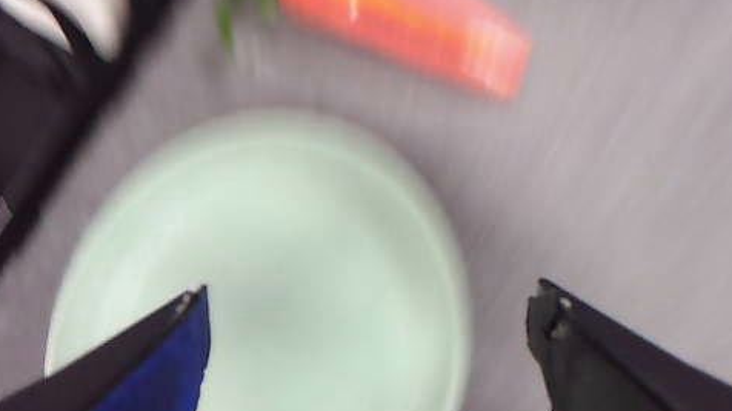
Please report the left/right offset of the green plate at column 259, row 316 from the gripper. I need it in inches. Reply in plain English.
2.1 inches to the left.
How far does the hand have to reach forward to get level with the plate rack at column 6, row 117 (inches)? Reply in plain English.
11.1 inches more.
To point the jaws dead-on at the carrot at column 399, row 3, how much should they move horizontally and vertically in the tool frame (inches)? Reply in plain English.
Translate 0.5 inches to the right and 1.0 inches up.
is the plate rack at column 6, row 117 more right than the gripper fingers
no
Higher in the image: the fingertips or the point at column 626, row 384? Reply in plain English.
The fingertips are higher in the image.
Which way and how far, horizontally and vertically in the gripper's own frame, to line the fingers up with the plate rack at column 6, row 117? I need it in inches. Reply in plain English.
Aligning the claw with the plate rack at column 6, row 117 in the gripper's frame takes 8.4 inches to the left and 1.9 inches down.
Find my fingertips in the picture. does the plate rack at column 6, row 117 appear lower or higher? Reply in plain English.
In the picture, the plate rack at column 6, row 117 appears higher than the fingertips.
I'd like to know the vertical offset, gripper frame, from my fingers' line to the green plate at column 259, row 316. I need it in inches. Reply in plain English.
Offset is 4.6 inches down.
